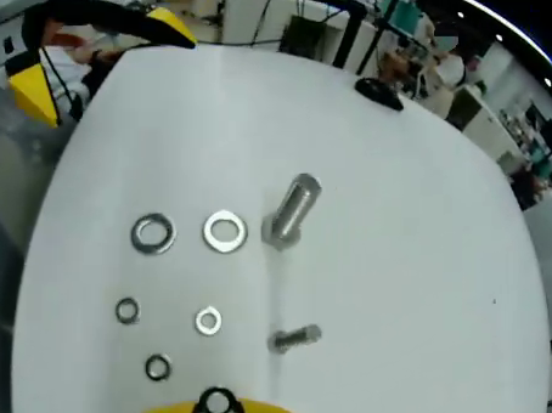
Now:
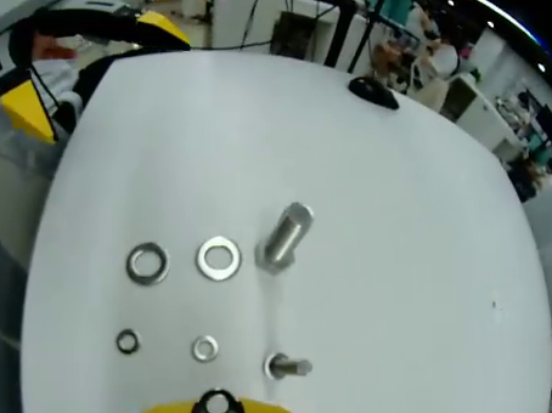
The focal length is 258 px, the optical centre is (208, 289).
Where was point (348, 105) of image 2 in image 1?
[354, 103]
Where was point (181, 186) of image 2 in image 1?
[190, 163]
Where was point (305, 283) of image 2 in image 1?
[311, 261]
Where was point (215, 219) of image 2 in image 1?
[221, 195]
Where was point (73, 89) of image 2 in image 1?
[81, 80]
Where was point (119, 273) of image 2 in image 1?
[124, 242]
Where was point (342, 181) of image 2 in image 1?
[347, 169]
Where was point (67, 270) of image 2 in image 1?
[70, 238]
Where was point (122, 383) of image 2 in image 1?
[118, 354]
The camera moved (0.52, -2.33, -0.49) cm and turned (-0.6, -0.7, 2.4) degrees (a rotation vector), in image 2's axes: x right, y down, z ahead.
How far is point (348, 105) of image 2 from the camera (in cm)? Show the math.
In image 1: (354, 103)
Lens distortion: too large to triangulate
Depth by eye ≈ 27.5 cm
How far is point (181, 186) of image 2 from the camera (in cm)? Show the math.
In image 1: (190, 163)
Lens distortion: too large to triangulate
Depth by eye ≈ 22.0 cm
